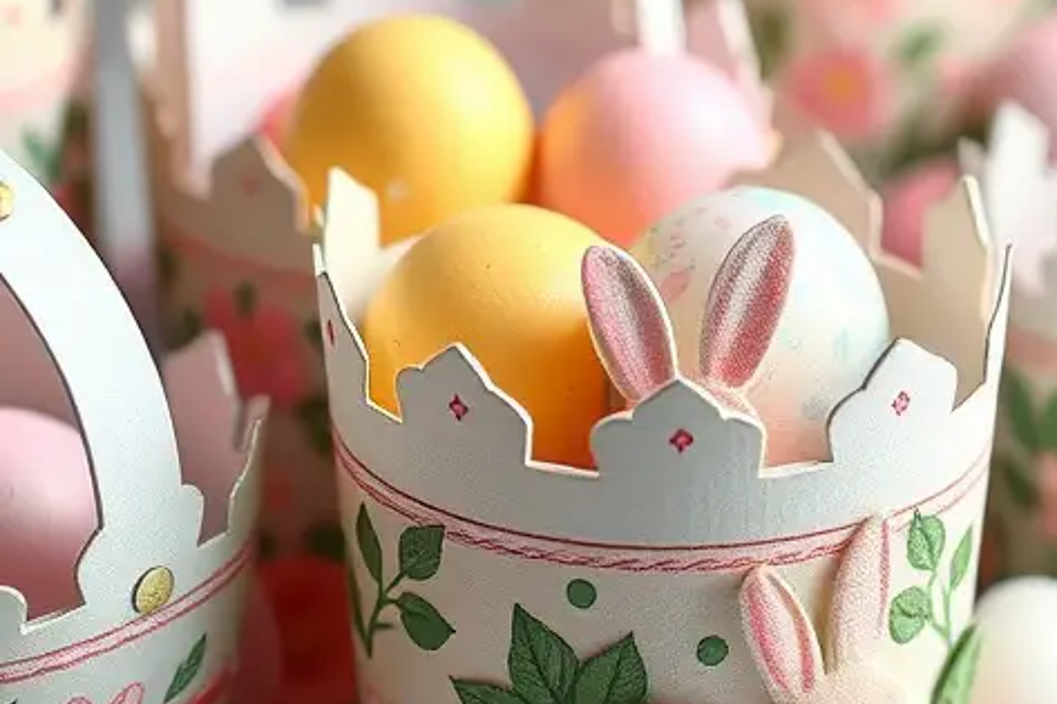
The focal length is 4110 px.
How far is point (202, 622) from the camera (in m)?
0.715
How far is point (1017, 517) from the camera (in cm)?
80.6
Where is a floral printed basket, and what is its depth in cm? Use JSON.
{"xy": [251, 182], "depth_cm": 78.2}
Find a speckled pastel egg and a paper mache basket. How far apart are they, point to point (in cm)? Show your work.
Speckled pastel egg: at (807, 320), depth: about 69.6 cm
Paper mache basket: at (653, 642), depth: about 67.9 cm
Difference in the image plane: about 5.8 cm
Depth difference = 69.6 - 67.9 = 1.7 cm
Straight-line distance = sqrt(difference in the image plane^2 + depth difference^2) = sqrt(5.8^2 + 1.7^2) = 6.0 cm
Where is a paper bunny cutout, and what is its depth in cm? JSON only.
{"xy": [832, 696], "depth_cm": 68.1}
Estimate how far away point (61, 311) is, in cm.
68.1
